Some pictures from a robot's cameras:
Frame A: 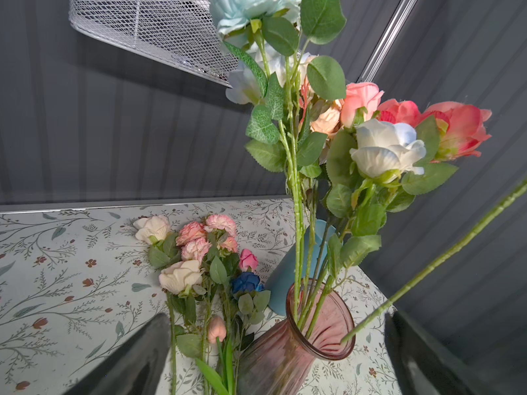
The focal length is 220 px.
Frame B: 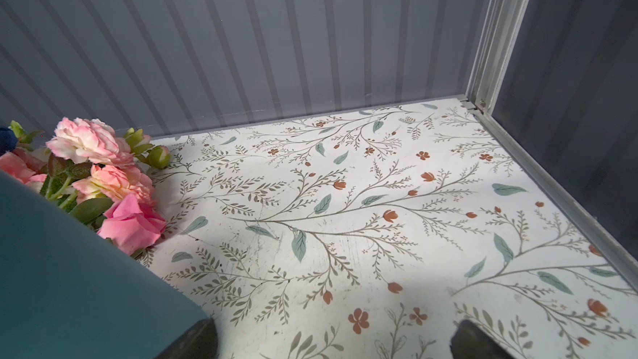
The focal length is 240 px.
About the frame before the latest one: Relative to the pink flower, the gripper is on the left.
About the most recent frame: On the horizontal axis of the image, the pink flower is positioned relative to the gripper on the left.
